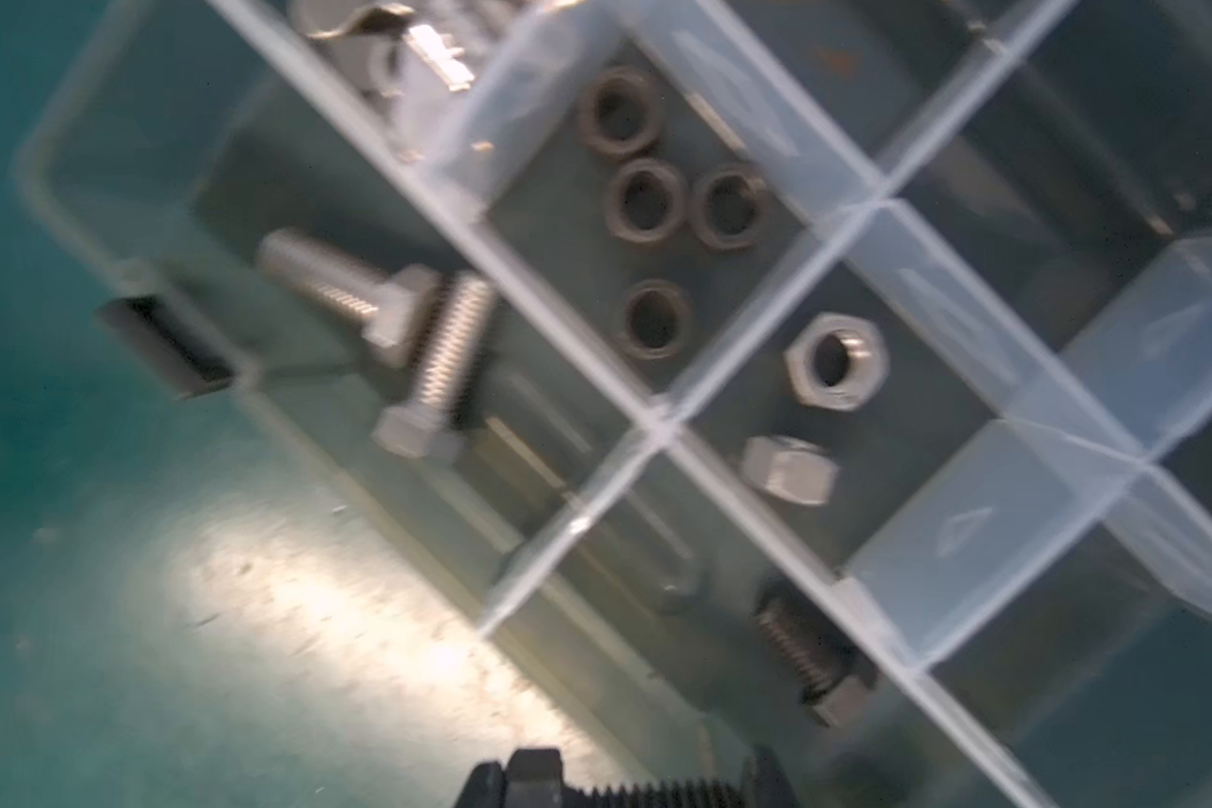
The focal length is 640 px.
The silver bolt at column 383, row 302 stays put; if you carried the silver nut at column 839, row 349 there, would you move it right or left across the image? -> left
Hey, can you tell me if the silver nut at column 839, row 349 is narrower than 50 mm? -> yes
